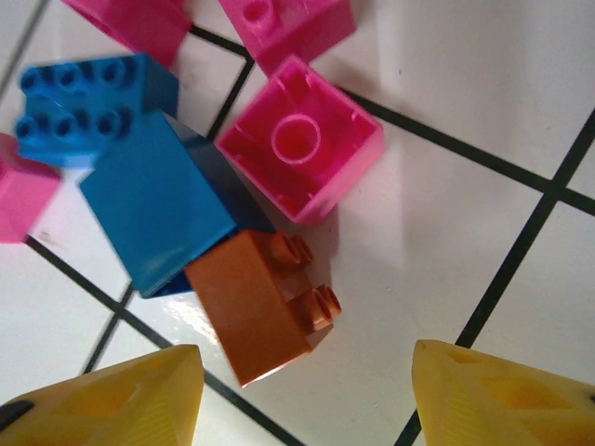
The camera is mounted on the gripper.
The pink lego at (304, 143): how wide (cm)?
roughly 3.5 centimetres
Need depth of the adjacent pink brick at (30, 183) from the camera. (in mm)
130 millimetres from the camera.
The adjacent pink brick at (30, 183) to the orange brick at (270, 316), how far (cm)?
10.7 centimetres
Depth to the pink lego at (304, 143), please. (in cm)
10.1 centimetres.
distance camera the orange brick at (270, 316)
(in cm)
Close to 8.2 centimetres.
